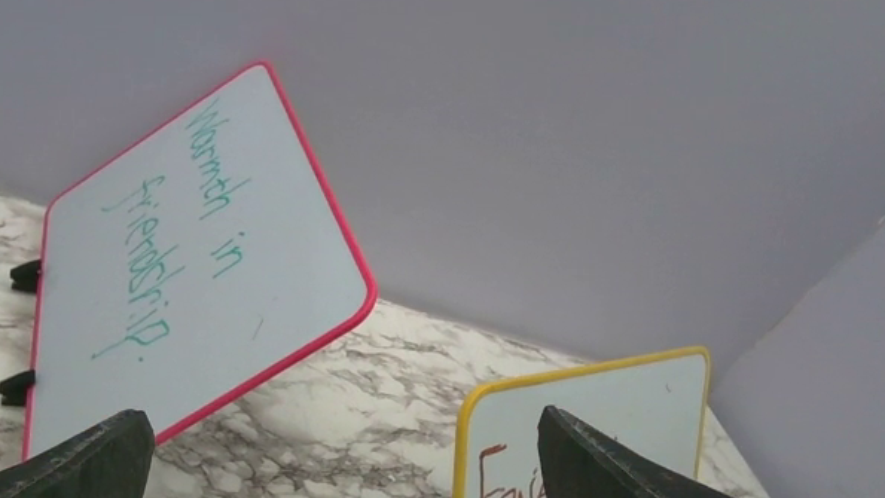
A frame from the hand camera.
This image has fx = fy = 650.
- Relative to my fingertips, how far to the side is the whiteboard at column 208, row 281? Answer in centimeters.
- Left 11.9 cm
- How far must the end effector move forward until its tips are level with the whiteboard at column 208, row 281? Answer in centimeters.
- 27.7 cm
